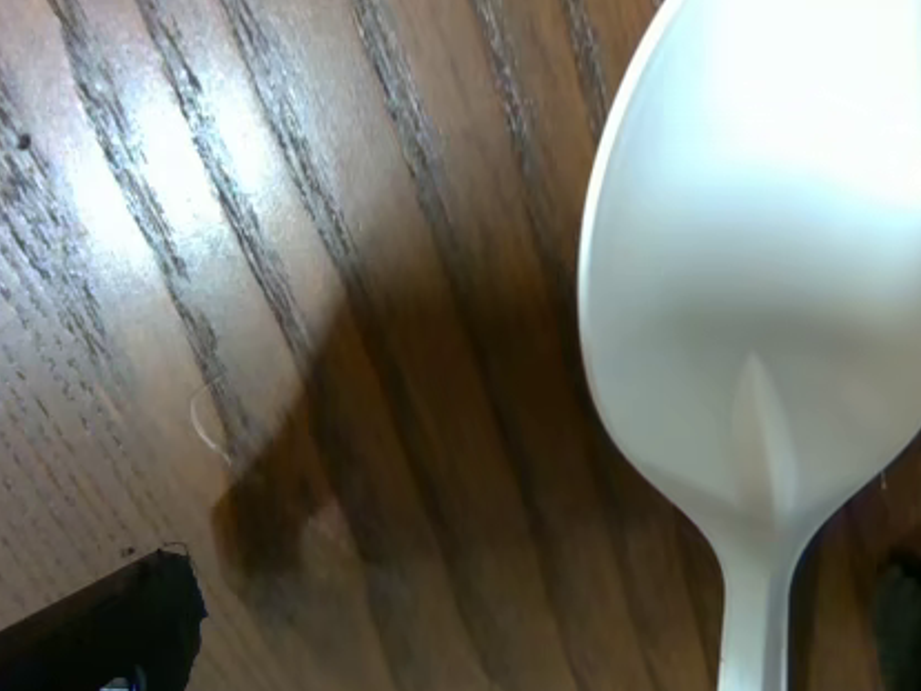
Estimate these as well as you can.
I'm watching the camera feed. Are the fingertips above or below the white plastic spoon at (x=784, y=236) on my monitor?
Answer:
below
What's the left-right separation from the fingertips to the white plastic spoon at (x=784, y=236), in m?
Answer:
right: 0.027
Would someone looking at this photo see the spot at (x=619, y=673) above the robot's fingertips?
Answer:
no
